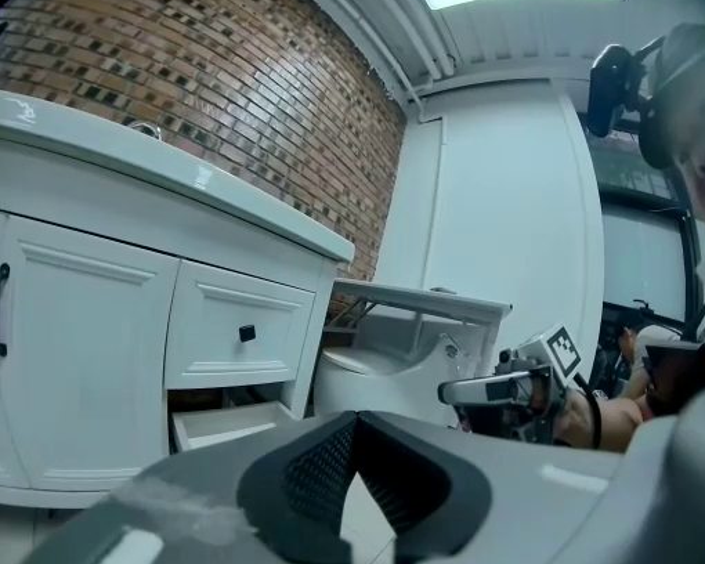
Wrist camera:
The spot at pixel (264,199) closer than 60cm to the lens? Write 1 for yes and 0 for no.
1
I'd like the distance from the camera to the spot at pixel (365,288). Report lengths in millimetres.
Roughly 752mm.
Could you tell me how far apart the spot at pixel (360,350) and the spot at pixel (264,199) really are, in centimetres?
Roughly 86.5cm.
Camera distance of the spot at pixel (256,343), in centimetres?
Roughly 38.8cm.
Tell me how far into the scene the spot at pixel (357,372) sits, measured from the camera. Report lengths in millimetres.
Roughly 725mm.
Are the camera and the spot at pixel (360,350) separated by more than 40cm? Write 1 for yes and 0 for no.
1
